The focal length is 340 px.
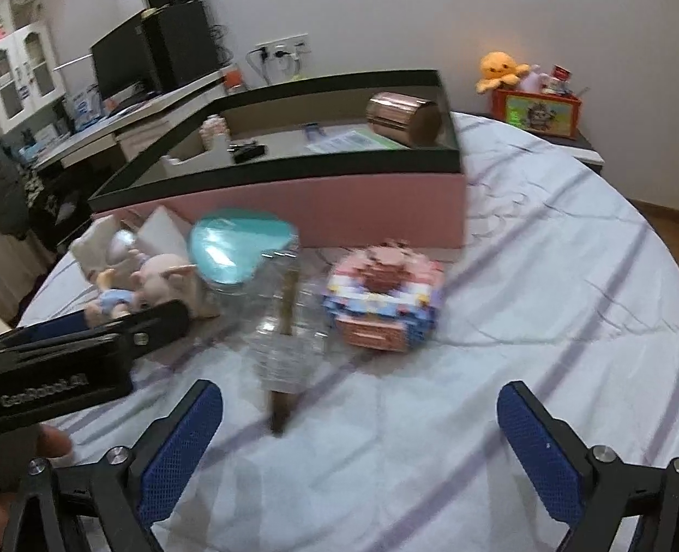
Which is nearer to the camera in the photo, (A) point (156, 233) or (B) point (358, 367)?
(B) point (358, 367)

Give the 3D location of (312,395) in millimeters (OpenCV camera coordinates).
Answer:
(-12, 50, 134)

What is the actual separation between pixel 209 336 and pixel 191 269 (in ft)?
0.128

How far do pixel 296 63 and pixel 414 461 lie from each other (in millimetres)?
1510

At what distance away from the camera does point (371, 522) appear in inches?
3.61

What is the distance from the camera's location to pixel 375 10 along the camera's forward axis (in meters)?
1.007

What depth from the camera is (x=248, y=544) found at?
3.53 inches

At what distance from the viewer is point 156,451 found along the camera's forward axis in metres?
0.066

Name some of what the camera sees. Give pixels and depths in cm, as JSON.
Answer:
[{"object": "orange plush", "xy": [506, 72], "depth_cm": 90.6}, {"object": "teal heart tin", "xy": [239, 244], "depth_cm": 16.7}, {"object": "brown stick", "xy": [283, 336], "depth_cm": 13.6}, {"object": "brick cake model", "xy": [386, 304], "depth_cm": 13.5}, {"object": "blue dress", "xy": [146, 282], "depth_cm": 15.0}]

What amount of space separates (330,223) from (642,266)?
0.635 ft

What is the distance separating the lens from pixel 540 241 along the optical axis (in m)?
0.172

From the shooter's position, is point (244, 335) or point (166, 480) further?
point (244, 335)

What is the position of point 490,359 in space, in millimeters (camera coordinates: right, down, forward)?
(63, 35, 128)

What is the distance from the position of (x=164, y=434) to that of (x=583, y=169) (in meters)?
0.329

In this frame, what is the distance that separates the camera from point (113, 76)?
123.8 cm

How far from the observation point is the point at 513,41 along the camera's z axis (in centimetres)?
93.3

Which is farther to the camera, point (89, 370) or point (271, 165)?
point (271, 165)

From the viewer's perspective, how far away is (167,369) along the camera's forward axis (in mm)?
156
